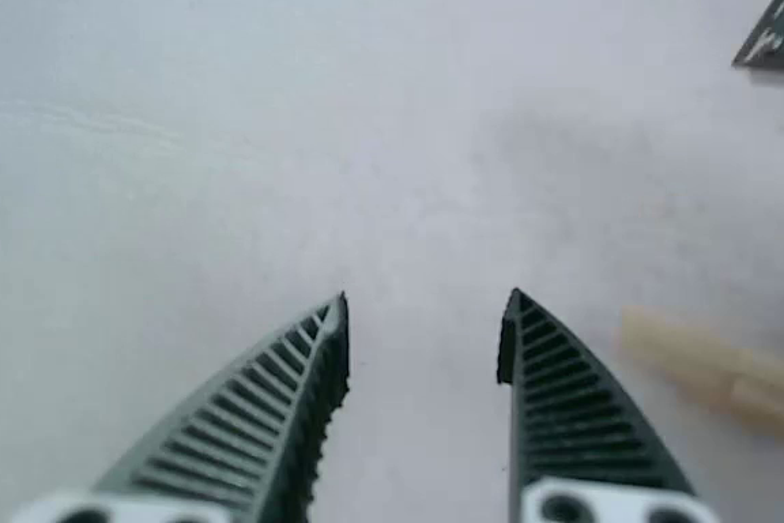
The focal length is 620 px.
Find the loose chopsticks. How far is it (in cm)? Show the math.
Position in the image: (711, 358)
Edge pixels: (709, 408), (734, 345)
Apparent span = sqrt((734 - 709)**2 + (408 - 345)**2) = 68 px
True span ~ 2.1 cm
Depth = focal length * true span / apparent span = 620 * 2.1 / 68 = 19.1 cm
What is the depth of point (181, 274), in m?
0.22
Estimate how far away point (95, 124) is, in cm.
25.7
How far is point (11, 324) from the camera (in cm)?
22.1
